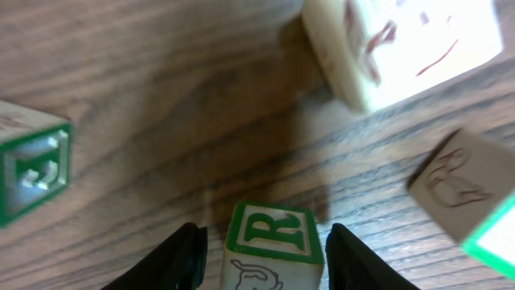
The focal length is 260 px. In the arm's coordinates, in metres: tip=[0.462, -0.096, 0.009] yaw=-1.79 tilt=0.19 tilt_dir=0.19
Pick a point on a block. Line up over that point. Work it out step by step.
Block: pixel (272, 250)
Going straight down, the gripper lands at: (255, 238)
Error right in the picture ~ 0.007 m
Error up in the picture ~ 0.007 m (as if seen from straight overhead; perspective puts the point's pixel below the landing spot)
Picture right, in the arm's axes = (cos(yaw), sin(yaw)) = (cos(-1.79), sin(-1.79)) = (-0.217, -0.976)
Picture up, in the arm's axes = (-sin(yaw), cos(yaw)) = (0.976, -0.217)
Move = error right * picture right + error up * picture up = 0.007 * (-0.217, -0.976) + 0.007 * (0.976, -0.217) = (0.005, -0.008) m
Target = tip + move = (0.462, -0.096) + (0.005, -0.008) = (0.467, -0.104) m
Length of the move = sqrt(0.005**2 + (-0.008)**2) = 0.009 m
Lined up before moving (within 0.02 m)? 0.009 < 0.02, so yes
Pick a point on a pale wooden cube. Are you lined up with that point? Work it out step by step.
Pale wooden cube: pixel (462, 188)
Going straight down, the gripper lands at: (255, 238)
Error right in the picture ~ 0.062 m
Error up in the picture ~ 0.027 m
Picture right, in the arm's axes = (cos(yaw), sin(yaw)) = (cos(-1.79), sin(-1.79)) = (-0.217, -0.976)
Picture up, in the arm's axes = (-sin(yaw), cos(yaw)) = (0.976, -0.217)
Move = error right * picture right + error up * picture up = 0.062 * (-0.217, -0.976) + 0.027 * (0.976, -0.217) = (0.013, -0.066) m
Target = tip + move = (0.462, -0.096) + (0.013, -0.066) = (0.475, -0.162) m
Length of the move = sqrt(0.013**2 + (-0.066)**2) = 0.067 m
Lined up (within 0.02 m)? 0.067 >= 0.02, so no
